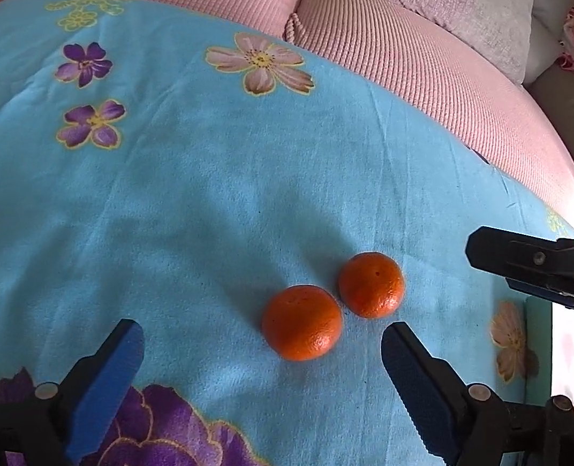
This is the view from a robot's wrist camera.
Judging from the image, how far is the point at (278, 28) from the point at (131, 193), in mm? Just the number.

315

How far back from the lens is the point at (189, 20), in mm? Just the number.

234

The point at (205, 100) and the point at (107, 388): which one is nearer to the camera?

point at (107, 388)

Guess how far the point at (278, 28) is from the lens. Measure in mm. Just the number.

352

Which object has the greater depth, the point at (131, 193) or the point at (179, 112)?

point at (179, 112)

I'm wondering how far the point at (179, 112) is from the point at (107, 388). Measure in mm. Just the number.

166

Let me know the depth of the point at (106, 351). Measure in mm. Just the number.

78

